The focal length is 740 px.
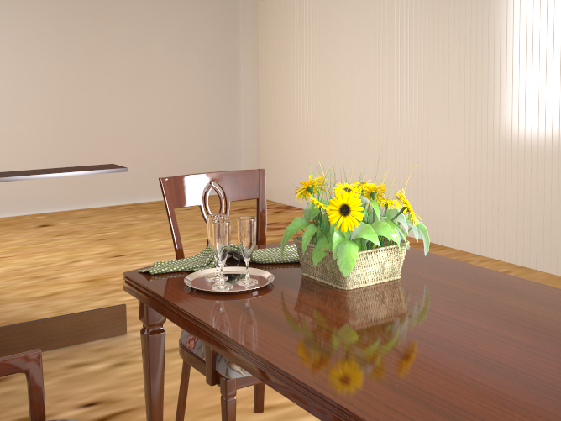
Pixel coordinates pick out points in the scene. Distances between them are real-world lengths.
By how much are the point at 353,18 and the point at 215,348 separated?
490 centimetres

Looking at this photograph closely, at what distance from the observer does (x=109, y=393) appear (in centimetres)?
299

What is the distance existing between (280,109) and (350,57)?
46.7 inches

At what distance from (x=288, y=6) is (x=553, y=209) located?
10.7 feet

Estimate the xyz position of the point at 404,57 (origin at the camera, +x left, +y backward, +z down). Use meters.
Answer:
(-0.93, -5.46, -1.14)

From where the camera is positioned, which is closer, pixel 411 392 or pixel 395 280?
pixel 411 392

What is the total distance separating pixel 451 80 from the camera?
5090mm

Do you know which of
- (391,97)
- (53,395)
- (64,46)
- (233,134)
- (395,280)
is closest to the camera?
(395,280)

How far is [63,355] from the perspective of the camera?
3388mm

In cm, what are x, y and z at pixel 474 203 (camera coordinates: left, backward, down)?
(-132, -506, -5)

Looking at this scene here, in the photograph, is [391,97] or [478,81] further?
[391,97]

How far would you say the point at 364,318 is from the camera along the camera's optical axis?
1.45 metres

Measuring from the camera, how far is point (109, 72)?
22.7 ft

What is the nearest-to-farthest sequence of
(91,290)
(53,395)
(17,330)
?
1. (53,395)
2. (17,330)
3. (91,290)

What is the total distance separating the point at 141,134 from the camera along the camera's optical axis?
7.19m

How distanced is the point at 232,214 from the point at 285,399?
3771mm

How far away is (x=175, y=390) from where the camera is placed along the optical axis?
3.01 m

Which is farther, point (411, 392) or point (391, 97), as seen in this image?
point (391, 97)

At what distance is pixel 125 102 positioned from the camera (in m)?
7.06

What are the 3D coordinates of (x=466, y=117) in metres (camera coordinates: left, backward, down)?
(-1.27, -5.01, -0.63)

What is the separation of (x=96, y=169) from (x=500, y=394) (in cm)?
259

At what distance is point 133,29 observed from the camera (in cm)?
698

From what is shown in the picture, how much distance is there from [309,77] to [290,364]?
5.49 meters
